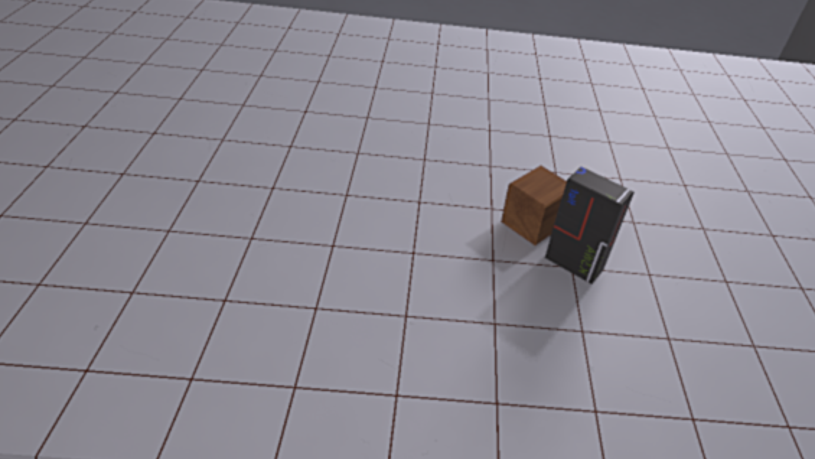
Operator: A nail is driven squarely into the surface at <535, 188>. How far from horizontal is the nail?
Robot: 89 deg.
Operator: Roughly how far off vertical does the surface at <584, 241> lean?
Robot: 0 deg.
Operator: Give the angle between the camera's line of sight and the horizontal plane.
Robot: 43 deg.
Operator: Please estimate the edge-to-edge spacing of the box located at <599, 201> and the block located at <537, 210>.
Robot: 0.9 centimetres.
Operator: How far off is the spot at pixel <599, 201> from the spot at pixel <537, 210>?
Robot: 5.6 centimetres.
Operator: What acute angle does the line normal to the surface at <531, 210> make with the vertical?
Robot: 89 deg.
